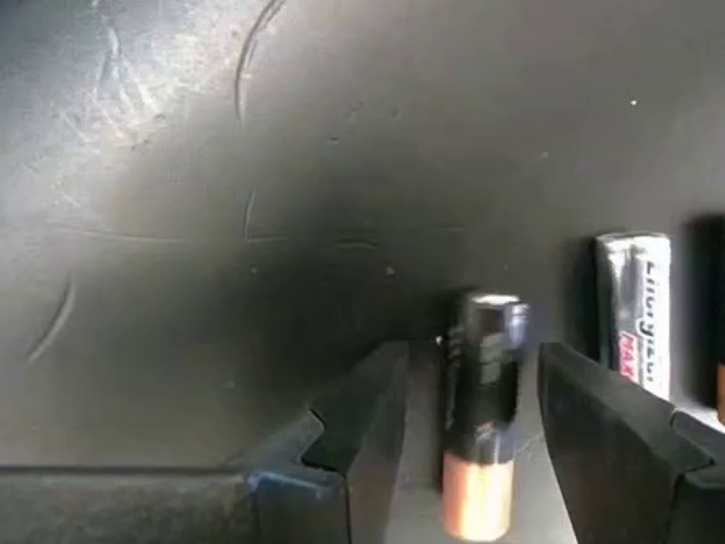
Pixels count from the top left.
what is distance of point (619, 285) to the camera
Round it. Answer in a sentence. From where the picture was taken, point (619, 285) is about 4 inches away.
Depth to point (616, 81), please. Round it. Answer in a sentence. Looking through the camera, point (616, 81) is about 4 inches away.
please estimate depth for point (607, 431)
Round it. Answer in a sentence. In this image, the depth of point (607, 431) is roughly 3 inches.
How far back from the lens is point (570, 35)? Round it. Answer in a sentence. The estimated depth of point (570, 35) from the camera is 4 inches.
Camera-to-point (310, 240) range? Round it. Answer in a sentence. The z-distance from the camera to point (310, 240) is 4 inches.
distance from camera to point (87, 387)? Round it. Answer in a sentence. The distance between the lens and point (87, 387) is 4 inches.
